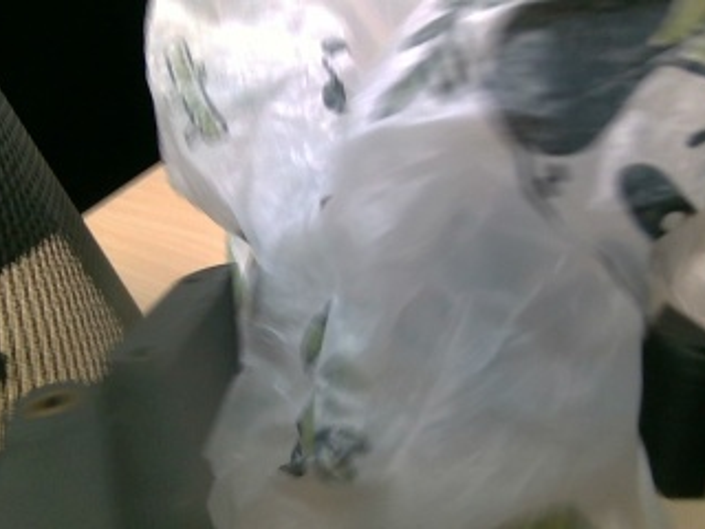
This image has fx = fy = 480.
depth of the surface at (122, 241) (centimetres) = 48.0
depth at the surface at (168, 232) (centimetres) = 46.8
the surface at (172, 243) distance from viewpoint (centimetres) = 45.1
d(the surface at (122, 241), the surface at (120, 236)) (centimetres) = 1.3
